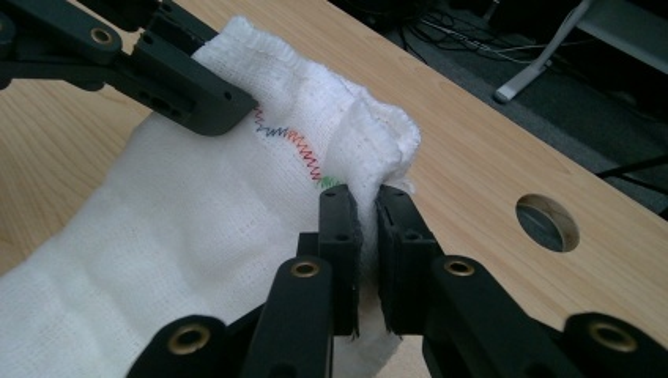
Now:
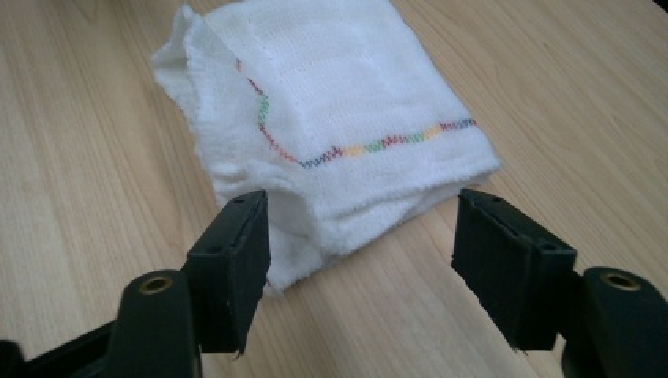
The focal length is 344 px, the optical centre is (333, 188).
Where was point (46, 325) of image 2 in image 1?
out of view
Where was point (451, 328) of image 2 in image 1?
out of view
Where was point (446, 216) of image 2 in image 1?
out of view
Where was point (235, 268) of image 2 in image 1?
on the gripper
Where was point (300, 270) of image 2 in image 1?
out of view
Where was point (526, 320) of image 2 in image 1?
on the gripper
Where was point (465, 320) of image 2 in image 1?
out of view
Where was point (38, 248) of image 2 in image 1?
out of view
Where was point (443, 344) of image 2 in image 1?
out of view
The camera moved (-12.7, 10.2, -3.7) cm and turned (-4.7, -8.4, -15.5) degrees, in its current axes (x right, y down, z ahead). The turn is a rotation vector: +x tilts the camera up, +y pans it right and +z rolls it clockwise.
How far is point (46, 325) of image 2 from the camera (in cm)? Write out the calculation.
Same point in image 1: out of view, so can't triangulate
Depth ≈ 12.4 cm
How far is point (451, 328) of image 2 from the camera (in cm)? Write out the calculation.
Same point in image 1: out of view, so can't triangulate
Depth ≈ 15.4 cm
